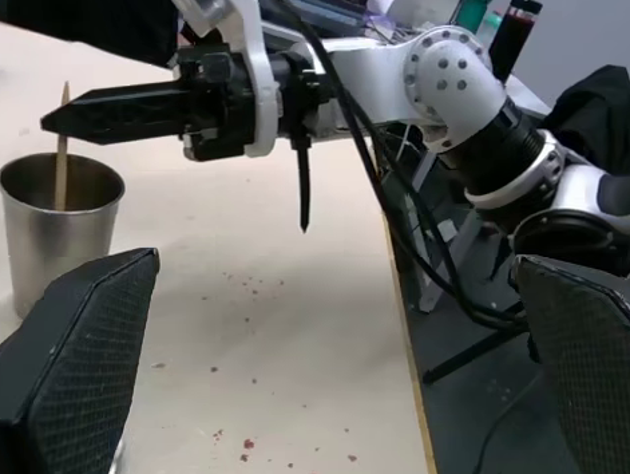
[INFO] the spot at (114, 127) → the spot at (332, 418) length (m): 0.205
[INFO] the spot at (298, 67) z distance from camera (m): 0.308
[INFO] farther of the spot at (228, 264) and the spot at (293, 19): spot at (228, 264)
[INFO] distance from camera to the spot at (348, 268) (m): 0.444
